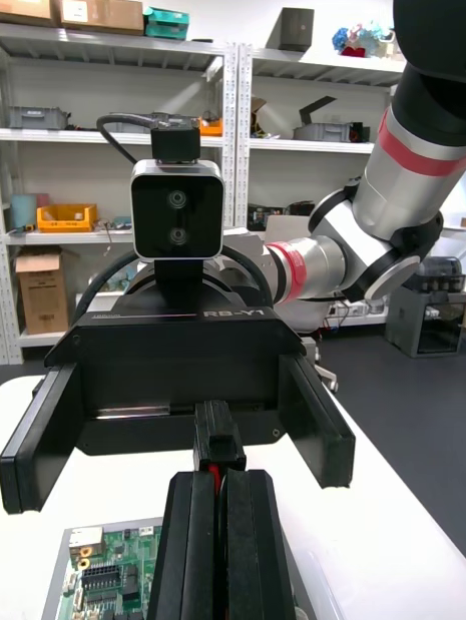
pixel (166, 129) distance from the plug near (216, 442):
5.3 inches
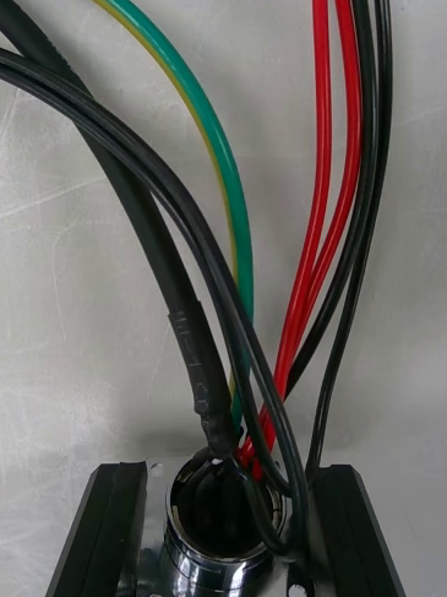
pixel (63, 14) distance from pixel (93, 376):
2.6 inches
